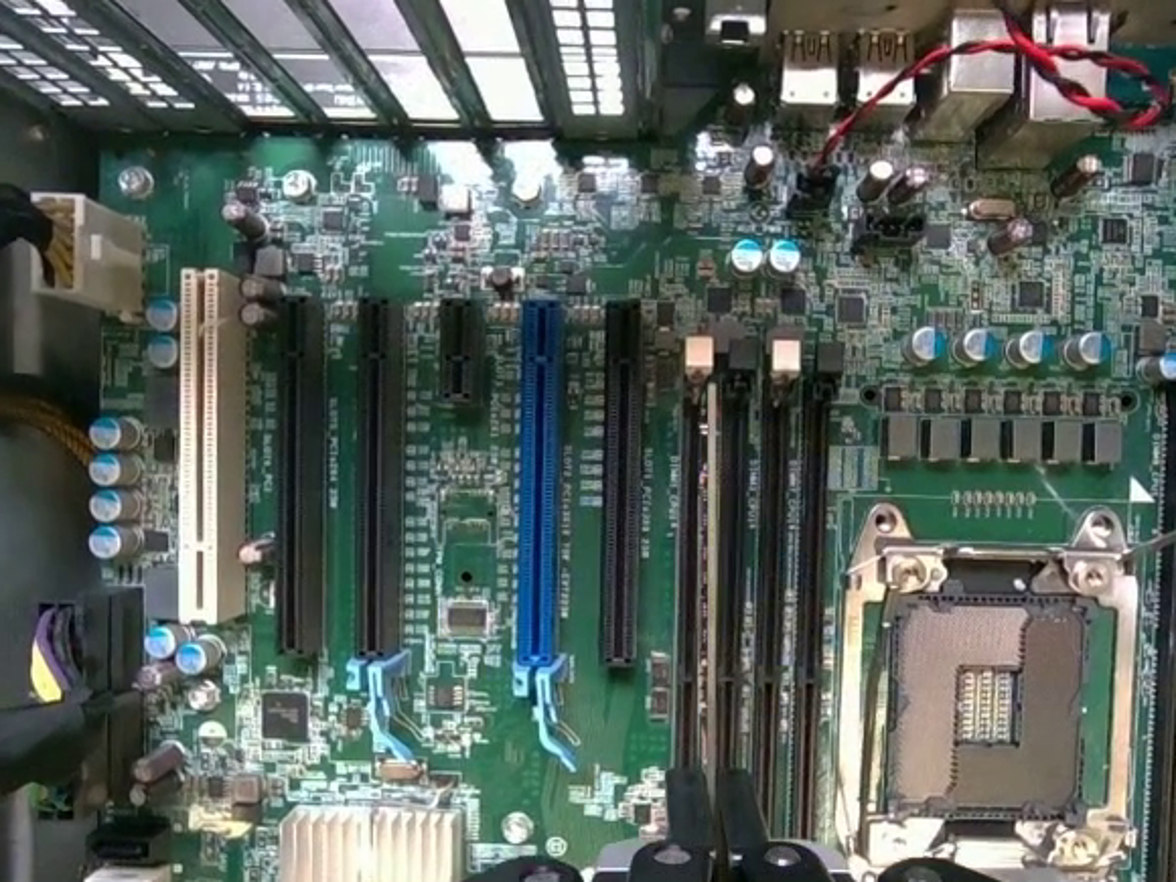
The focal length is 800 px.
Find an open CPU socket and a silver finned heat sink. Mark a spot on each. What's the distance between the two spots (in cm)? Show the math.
Open CPU socket: pixel (992, 698), depth ≈ 20.7 cm
Silver finned heat sink: pixel (365, 870), depth ≈ 20.2 cm
Gap in the image plane ≈ 16.7 cm
Depth gap = 20.7 - 20.2 = 0.5 cm
Total distance = sqrt(gap in the image plane^2 + depth gap^2) = sqrt(16.7^2 + 0.5^2) = 16.7 cm
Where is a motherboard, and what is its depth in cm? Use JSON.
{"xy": [487, 266], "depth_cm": 20.4}
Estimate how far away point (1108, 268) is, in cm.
20.3
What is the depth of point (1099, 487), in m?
0.205
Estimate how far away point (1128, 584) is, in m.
0.204
